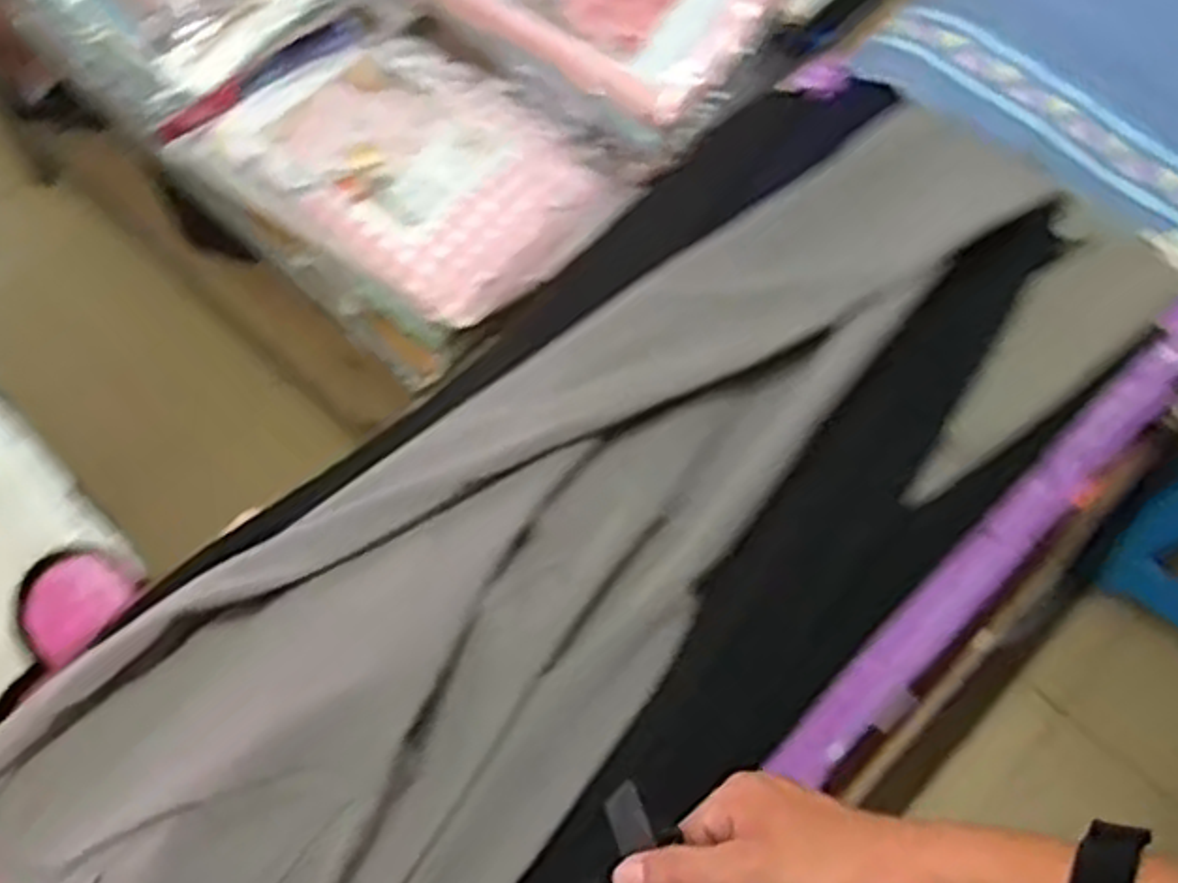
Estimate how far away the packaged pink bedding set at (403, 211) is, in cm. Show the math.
Opposite edges: (282, 63), (533, 287)
Real size ≈ 36.7 cm
Apparent size = √((533 − 282)² + (287 − 63)²) = 336 px
Focal length ≈ 1100 px
Depth = focal length × real size ÷ apparent size = 1100 × 36.7 ÷ 336 = 120.1 cm
